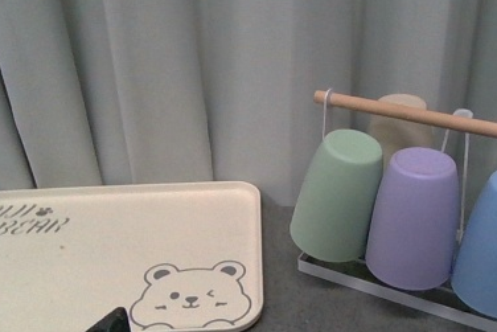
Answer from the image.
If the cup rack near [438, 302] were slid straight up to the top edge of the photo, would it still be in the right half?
yes

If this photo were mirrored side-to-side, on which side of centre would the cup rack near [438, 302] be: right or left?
left

